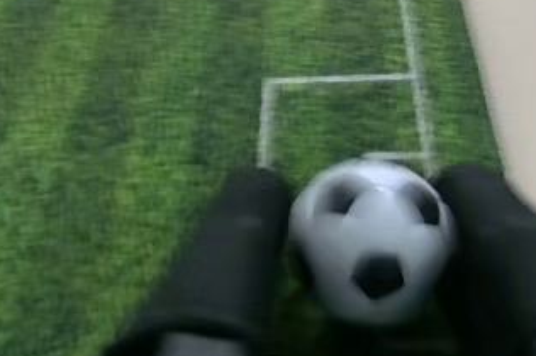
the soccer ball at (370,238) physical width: 2 centimeters
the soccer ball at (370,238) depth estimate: 8 centimeters
